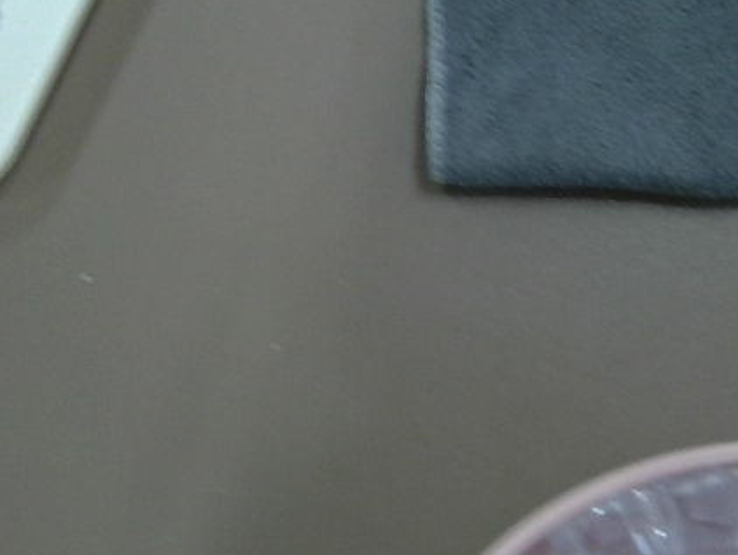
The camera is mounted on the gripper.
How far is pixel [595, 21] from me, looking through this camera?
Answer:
Approx. 27.8 cm.
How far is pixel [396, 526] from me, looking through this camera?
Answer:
Approx. 27.5 cm.
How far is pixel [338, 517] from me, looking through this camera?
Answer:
Approx. 27.8 cm.
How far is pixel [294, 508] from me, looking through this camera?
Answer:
Approx. 28.1 cm.
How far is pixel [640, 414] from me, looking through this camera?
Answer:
Approx. 26.7 cm.
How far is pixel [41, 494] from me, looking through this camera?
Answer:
Approx. 29.6 cm.
